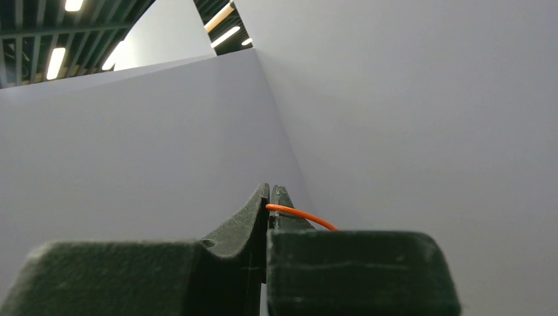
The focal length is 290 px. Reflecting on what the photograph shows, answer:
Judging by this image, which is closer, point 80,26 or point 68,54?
point 80,26

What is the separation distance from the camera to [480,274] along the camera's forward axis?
658 mm

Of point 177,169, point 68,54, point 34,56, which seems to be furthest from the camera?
point 68,54

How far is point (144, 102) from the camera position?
29.02 inches

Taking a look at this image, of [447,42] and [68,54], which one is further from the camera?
[68,54]

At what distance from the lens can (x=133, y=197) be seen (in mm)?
700

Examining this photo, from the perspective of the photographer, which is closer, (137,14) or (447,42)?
(447,42)

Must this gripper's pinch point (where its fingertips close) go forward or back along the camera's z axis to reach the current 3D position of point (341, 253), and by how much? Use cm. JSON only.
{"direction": "back", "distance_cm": 11.6}

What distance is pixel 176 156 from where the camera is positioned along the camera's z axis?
768 millimetres

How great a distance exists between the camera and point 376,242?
3.4 centimetres

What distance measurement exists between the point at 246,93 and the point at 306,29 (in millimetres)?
272

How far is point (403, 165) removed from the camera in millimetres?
697

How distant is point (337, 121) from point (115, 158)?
22.74 inches

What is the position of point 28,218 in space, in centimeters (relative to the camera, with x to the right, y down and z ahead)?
(-53.1, 12.9, 58.6)

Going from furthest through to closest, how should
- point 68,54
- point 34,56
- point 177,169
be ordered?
point 68,54, point 34,56, point 177,169

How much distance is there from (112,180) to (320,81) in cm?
58.4

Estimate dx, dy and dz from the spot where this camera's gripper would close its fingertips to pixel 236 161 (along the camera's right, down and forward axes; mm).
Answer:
(-138, -4, 716)

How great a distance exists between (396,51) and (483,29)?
0.159 meters

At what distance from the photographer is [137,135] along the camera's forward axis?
719mm

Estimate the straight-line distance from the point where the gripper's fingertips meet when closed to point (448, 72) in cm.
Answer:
54.1

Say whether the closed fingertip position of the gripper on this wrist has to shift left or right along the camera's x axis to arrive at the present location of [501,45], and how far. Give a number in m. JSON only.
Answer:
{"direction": "right", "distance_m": 0.368}

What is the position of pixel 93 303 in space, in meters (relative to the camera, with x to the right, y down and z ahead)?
(-0.020, 0.015, 0.029)

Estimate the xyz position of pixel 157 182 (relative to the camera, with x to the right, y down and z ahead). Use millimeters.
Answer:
(-327, 65, 735)

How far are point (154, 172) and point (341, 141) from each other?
51.1 cm

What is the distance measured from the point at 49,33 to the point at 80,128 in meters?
3.220

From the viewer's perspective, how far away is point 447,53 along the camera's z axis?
0.531 metres

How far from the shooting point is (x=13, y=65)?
3213mm
